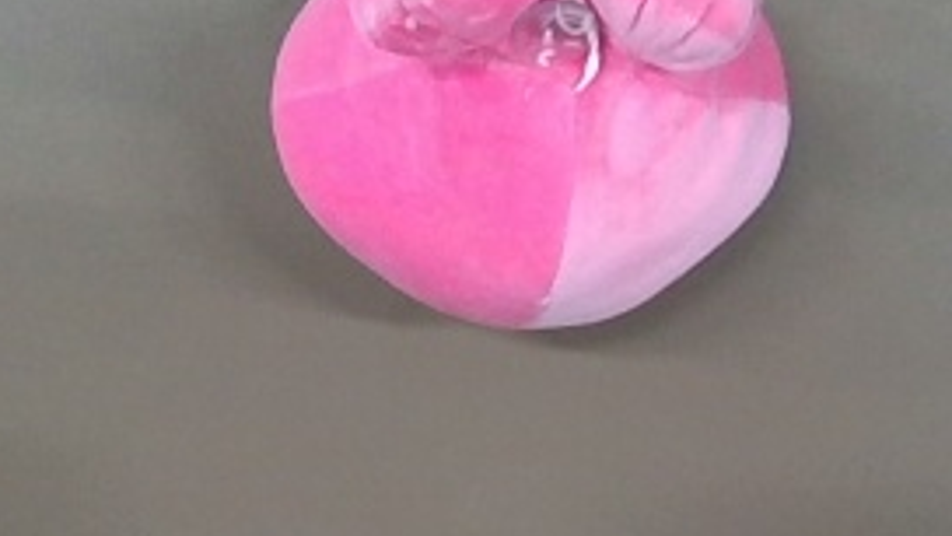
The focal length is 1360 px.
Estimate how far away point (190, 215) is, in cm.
57.5
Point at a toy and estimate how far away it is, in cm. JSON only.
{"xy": [533, 113], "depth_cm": 41.9}
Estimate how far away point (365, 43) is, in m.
0.43
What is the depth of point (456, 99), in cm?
42.2
